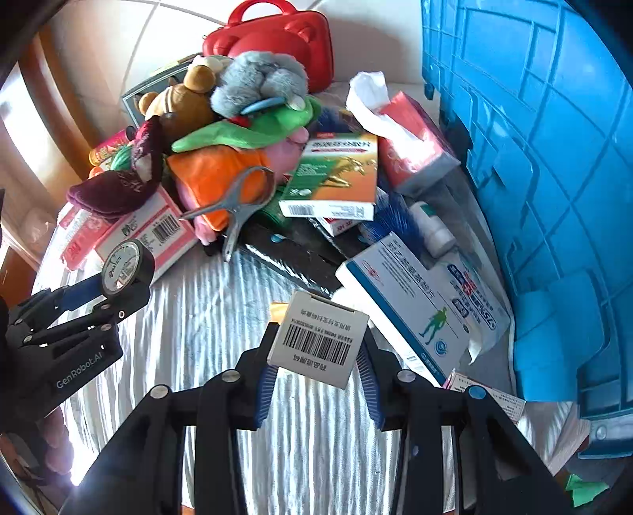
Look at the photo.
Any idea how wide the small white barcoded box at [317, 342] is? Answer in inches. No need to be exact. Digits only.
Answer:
1
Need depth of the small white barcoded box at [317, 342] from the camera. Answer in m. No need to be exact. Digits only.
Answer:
0.08
